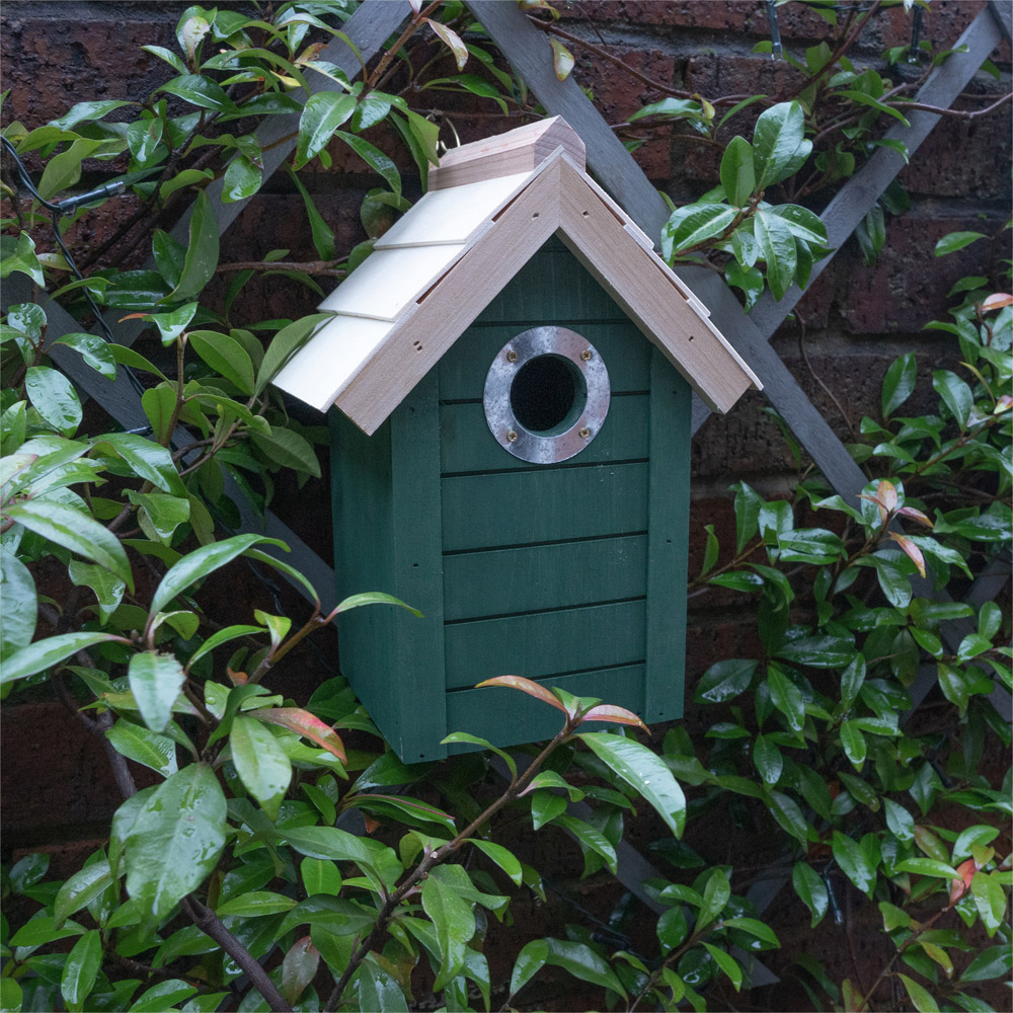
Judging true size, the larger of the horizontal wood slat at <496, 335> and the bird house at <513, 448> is the bird house.
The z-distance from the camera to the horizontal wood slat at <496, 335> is six hundred twenty-seven millimetres.
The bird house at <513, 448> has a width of one hundred eighty-five millimetres.
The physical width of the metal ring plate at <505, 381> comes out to sixty-one millimetres.
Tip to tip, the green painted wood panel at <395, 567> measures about one hundred sixty-one millimetres.
